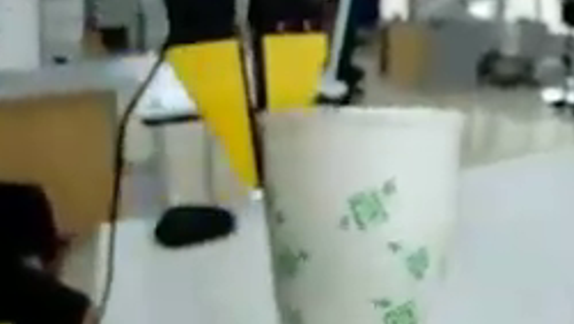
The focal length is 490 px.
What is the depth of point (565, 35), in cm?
472.1
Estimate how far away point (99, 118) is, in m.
1.887
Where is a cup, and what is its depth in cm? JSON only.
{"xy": [361, 180], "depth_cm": 13.1}
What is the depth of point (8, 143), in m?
1.758
